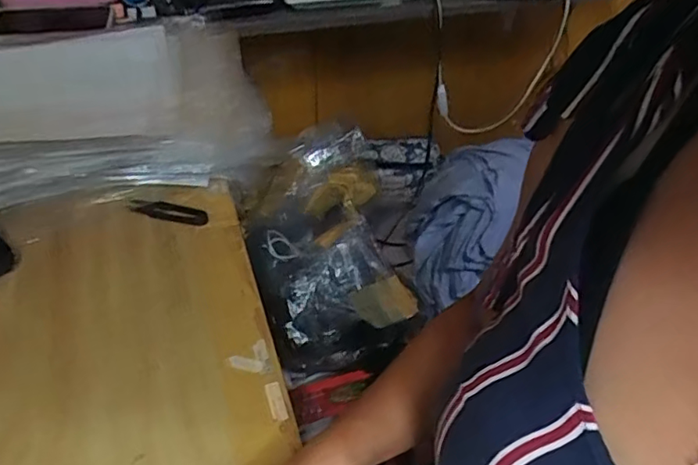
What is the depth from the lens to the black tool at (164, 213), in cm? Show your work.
Edges: (129, 204), (208, 220)
Real size parallel to the image plane: about 9.0 cm
Apparent size = sqrt((208 - 129)^2 + (220 - 204)^2) = 81 px
Focal length: about 560 px
Distance = focal length * real size / apparent size = 560 * 9.0 / 81 = 62.2 cm
